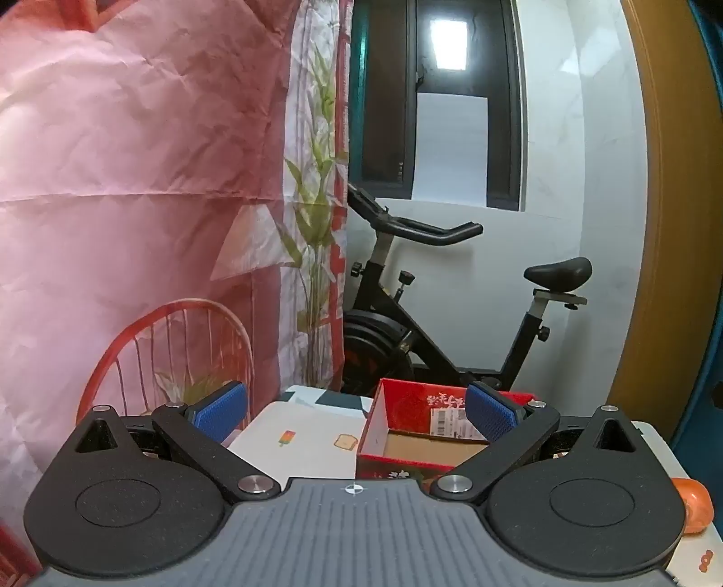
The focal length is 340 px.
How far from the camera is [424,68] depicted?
1.275 meters

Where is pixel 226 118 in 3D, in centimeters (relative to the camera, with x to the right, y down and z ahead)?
(-19.4, -27.8, 42.4)

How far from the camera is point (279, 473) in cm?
50.9

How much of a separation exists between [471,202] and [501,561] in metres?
1.483

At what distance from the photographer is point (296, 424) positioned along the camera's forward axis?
65.3cm

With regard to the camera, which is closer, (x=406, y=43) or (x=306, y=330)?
(x=306, y=330)

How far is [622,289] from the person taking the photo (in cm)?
77.5

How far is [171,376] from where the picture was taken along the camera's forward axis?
1.315ft

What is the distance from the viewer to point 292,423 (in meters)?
0.656

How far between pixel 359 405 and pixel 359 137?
4.194 ft

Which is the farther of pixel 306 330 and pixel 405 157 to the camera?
pixel 405 157

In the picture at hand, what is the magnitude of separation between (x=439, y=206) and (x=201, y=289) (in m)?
1.073

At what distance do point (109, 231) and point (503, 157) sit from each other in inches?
57.70

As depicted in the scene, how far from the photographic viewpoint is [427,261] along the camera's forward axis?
1.346 m

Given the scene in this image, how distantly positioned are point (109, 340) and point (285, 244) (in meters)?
0.441

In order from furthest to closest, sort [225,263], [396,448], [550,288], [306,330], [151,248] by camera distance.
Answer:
[550,288] > [306,330] > [396,448] > [225,263] > [151,248]

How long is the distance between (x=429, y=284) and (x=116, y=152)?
123.2cm

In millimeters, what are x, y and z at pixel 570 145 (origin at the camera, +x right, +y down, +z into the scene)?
(872, -641, 1050)

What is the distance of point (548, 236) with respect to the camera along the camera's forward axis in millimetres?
1181

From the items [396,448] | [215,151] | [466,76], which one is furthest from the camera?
[466,76]

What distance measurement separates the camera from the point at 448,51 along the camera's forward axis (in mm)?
1218

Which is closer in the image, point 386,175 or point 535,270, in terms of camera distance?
point 535,270

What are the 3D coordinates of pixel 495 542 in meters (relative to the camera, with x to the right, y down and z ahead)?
(0.023, 0.039, 0.041)
